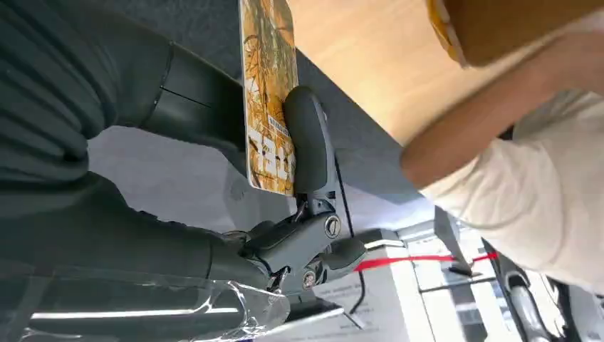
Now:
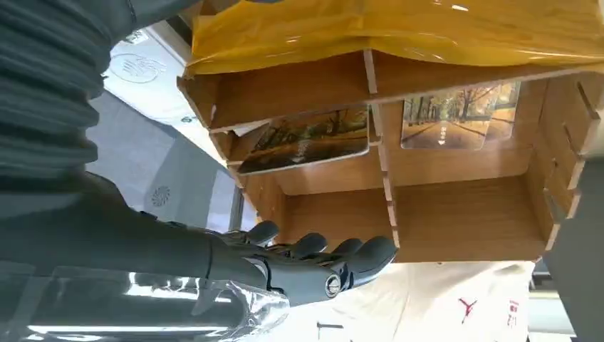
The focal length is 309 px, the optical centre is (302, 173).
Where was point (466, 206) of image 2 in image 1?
out of view
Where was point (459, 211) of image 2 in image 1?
out of view
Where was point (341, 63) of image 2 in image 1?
out of view
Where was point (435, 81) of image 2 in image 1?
out of view
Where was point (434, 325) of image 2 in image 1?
out of view
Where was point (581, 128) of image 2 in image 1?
out of view
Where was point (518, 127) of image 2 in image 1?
out of view
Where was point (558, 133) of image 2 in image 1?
out of view
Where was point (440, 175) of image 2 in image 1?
out of view
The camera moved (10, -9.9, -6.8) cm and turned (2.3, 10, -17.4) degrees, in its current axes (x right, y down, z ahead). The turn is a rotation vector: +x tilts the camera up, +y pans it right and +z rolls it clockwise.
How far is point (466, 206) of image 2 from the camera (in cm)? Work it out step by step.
Same point in image 1: out of view, so can't triangulate
Depth: about 23.8 cm
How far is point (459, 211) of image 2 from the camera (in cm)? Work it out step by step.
Same point in image 1: out of view, so can't triangulate
Depth: about 23.8 cm
